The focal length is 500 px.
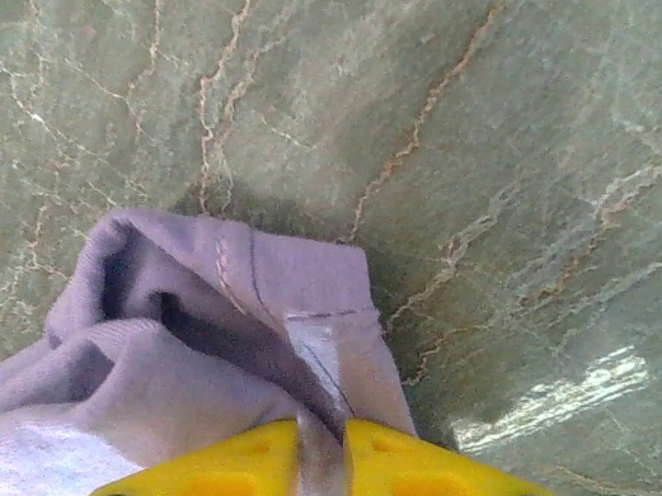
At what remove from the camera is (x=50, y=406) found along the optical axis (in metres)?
0.097

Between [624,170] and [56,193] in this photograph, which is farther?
[56,193]

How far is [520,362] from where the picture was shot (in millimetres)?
89

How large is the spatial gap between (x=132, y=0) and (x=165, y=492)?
7.9cm

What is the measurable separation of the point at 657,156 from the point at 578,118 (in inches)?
0.50

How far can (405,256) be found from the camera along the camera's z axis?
8.8cm

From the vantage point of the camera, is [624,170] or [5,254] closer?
[624,170]

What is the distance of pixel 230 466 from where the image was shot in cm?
7.1

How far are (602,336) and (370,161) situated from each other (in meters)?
0.049

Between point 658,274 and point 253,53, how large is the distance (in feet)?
0.244

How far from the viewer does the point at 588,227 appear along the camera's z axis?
0.259ft

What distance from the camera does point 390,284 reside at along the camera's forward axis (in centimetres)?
9.0

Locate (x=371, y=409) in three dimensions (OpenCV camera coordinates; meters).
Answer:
(0.007, 0.028, 0.087)

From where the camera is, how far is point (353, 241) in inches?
3.52

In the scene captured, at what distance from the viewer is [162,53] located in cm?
8.7

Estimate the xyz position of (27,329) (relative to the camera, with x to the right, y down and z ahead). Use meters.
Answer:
(-0.074, 0.020, 0.118)

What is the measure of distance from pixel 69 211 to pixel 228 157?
39 millimetres

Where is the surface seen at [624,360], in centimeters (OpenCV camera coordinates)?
(5.0, 1.9, 8.5)

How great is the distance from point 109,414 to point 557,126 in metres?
0.088

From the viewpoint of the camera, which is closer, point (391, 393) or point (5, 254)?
point (391, 393)

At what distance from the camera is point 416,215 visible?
3.35 inches
